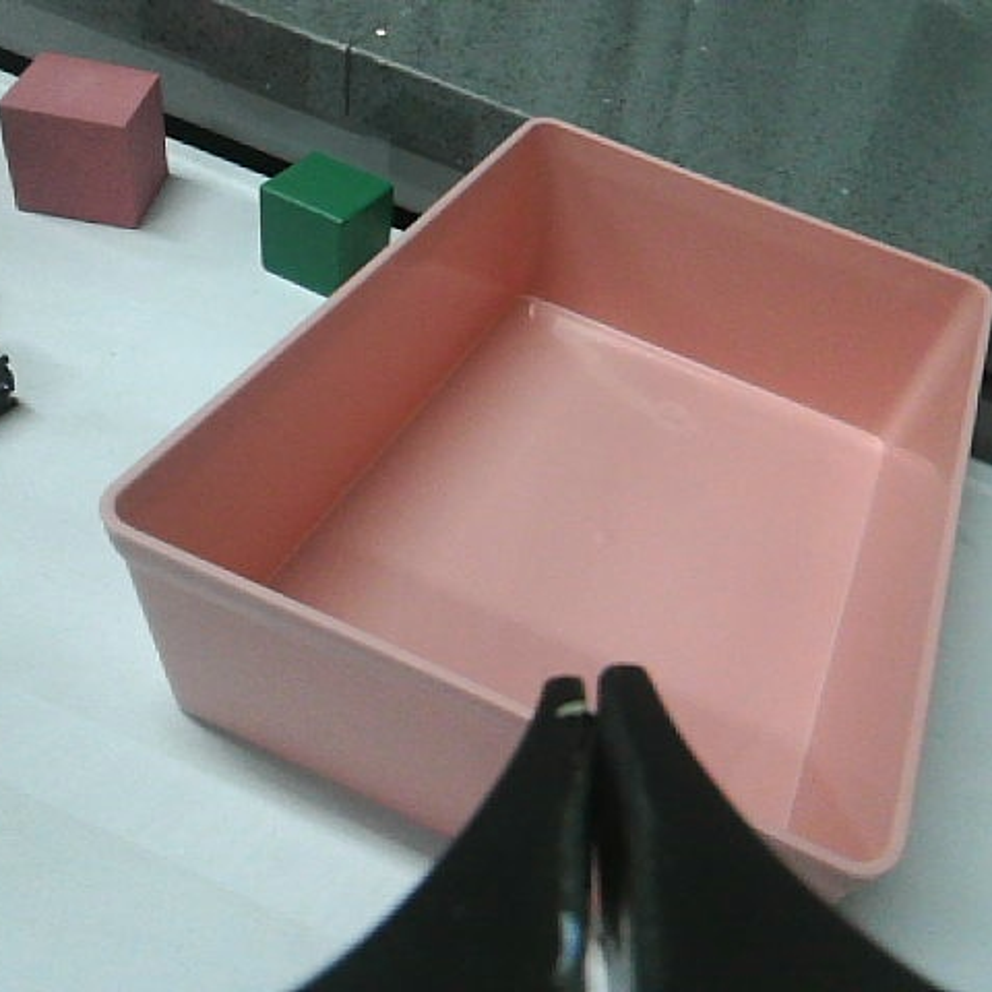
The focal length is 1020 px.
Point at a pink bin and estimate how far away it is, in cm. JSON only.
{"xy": [641, 414], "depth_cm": 51.9}
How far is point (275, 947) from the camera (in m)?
0.310
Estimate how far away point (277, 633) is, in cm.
28.8
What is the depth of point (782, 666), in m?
0.424
